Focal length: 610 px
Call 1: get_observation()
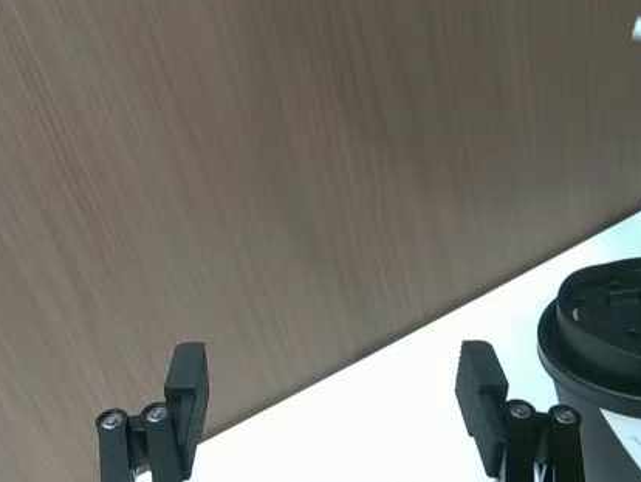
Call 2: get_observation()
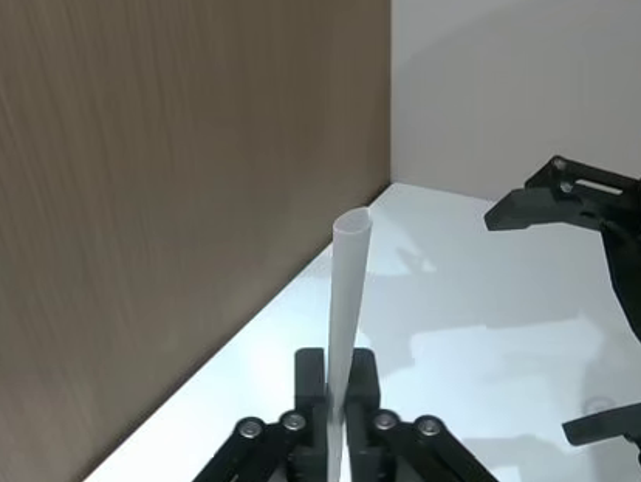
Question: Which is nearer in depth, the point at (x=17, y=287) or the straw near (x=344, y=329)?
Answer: The straw near (x=344, y=329).

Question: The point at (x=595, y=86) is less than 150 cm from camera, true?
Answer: Yes.

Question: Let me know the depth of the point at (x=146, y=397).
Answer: 46.9 cm.

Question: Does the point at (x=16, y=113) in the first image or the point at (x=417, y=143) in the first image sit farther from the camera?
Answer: The point at (x=417, y=143) in the first image.

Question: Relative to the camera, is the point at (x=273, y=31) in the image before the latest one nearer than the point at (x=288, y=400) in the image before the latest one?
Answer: Yes.

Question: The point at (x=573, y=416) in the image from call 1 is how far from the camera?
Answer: 14.9 cm.

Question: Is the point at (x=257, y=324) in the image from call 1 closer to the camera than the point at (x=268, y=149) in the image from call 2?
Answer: Yes.

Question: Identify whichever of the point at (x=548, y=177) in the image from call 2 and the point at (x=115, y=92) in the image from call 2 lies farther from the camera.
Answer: The point at (x=115, y=92) in the image from call 2.

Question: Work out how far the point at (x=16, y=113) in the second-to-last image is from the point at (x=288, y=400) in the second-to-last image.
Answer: 25.0 cm.

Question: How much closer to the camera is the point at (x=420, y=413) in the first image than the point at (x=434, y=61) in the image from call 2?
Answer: 29.8 cm.

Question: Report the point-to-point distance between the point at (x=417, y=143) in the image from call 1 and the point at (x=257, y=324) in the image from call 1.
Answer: 16.1 cm.

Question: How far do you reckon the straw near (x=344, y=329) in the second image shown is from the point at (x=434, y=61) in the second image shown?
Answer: 58.7 cm.

